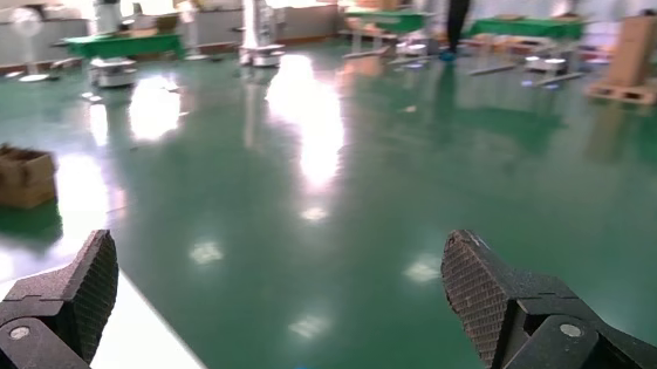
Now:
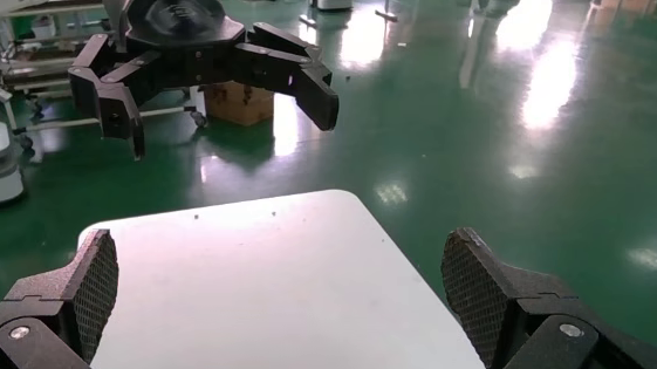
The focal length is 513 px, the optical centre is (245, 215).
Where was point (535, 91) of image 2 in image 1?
[306, 146]
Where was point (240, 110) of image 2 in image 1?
[20, 193]
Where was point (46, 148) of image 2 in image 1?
out of view
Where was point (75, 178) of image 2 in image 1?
out of view
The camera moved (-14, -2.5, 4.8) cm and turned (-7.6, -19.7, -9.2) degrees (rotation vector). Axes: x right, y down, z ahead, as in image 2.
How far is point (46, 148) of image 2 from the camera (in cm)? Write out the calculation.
In image 1: out of view, so can't triangulate
Depth ~ 317.3 cm
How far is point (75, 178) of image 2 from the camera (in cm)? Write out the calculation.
In image 1: out of view, so can't triangulate
Depth ~ 280.6 cm
